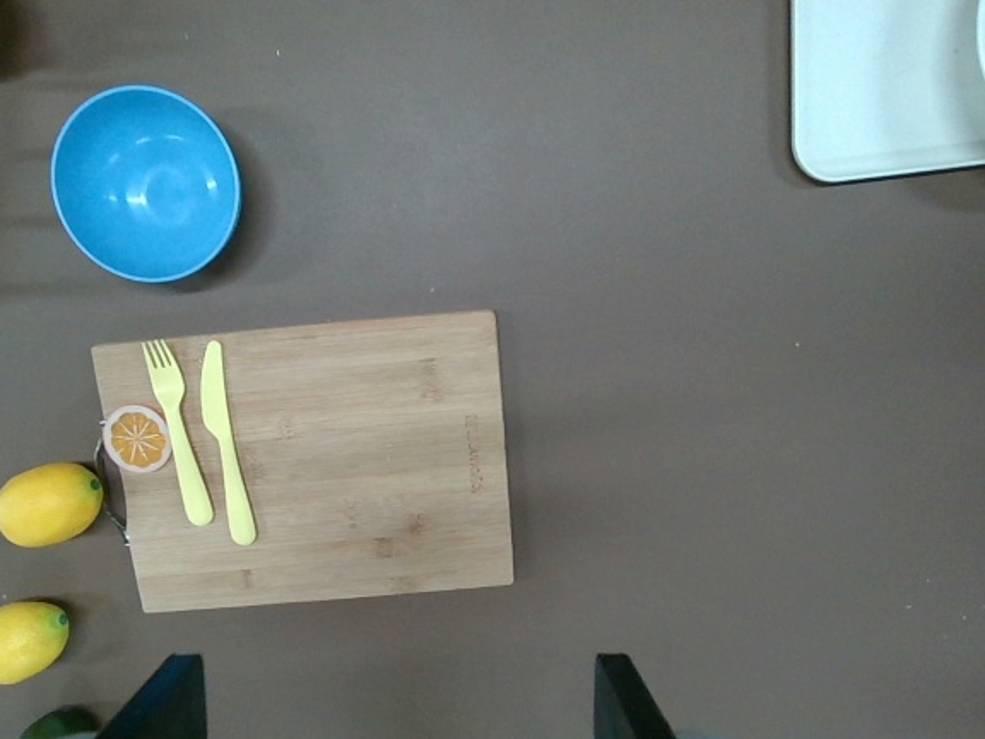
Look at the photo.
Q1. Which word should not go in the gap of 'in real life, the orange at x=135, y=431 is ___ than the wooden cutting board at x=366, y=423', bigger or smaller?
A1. bigger

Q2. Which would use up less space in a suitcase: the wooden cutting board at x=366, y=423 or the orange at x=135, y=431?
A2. the orange

